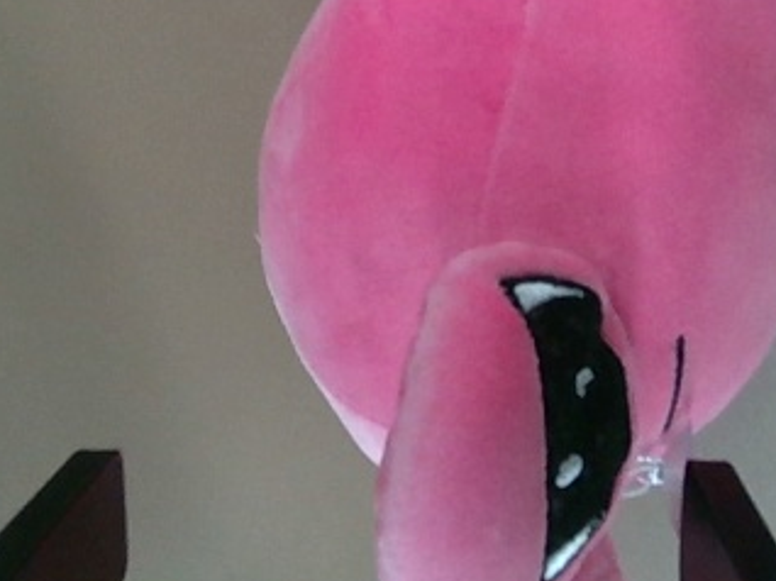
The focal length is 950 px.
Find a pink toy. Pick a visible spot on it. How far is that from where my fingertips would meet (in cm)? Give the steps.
Where the fingertips would meet: pixel (404, 517), depth ≈ 16.4 cm
Pink toy: pixel (545, 142), depth ≈ 16.8 cm
Ahead = object depth - fingertip depth = 16.8 - 16.4 = 0.4 cm
Right of the fingertips ≈ 2.5 cm
Down from the fingertips ≈ -6.5 cm
Straight-line distance = sqrt(ahead^2 + right^2 + down^2) = sqrt(0.4^2 + 2.5^2 + (-6.5)^2) = 7.0 cm
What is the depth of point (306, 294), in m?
0.21
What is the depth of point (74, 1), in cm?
35.1
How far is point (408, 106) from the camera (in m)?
0.19
